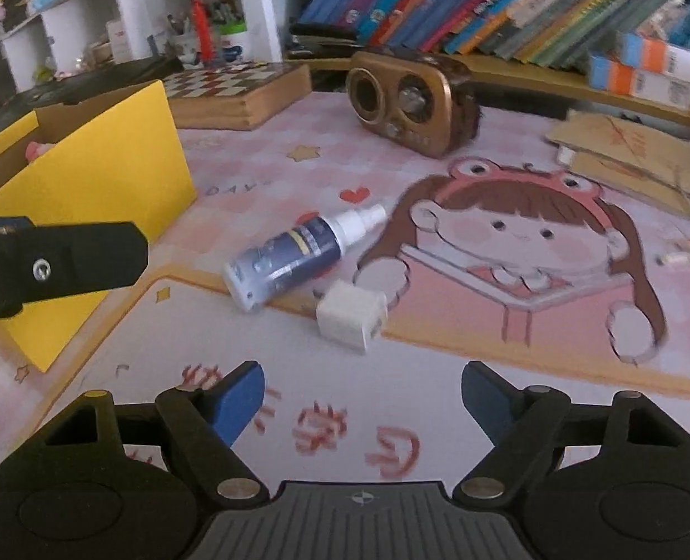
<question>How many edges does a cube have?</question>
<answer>A cube has 12 edges.</answer>
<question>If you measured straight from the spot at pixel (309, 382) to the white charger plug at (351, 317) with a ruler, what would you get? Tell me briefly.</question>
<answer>Roughly 4.1 centimeters in a straight line.</answer>
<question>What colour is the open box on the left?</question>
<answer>Bright yellow</answer>
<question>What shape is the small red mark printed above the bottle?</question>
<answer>A heart</answer>
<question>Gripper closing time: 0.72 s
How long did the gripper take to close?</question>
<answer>The gripper took 0.72 s to close.</answer>
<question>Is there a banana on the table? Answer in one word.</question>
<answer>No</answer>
